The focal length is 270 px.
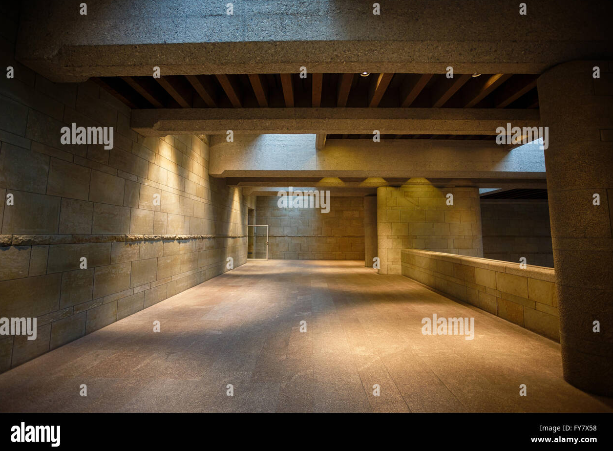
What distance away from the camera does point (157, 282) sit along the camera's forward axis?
569cm

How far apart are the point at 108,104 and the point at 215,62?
8.59 ft

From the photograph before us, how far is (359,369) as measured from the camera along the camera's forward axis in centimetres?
287

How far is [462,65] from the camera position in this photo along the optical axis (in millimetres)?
2887

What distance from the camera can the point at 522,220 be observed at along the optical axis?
16368mm

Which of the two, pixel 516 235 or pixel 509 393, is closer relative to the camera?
pixel 509 393

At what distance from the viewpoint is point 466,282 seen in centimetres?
597

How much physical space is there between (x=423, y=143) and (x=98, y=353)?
825 centimetres

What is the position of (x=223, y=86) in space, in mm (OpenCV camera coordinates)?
(-1241, -2084, 4017)

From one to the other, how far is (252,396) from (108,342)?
252 cm

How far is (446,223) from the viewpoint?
35.5 feet

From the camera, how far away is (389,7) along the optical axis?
2.70m

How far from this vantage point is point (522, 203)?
16.3 m

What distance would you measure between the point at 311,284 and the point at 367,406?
5.95 metres

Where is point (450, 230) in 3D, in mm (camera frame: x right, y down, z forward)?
(5716, 193, 10804)

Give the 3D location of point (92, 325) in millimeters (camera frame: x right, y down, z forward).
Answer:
(-3173, 1480, 3971)

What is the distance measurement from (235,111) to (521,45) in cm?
397

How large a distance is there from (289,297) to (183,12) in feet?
17.6

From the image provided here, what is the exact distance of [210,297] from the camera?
630cm
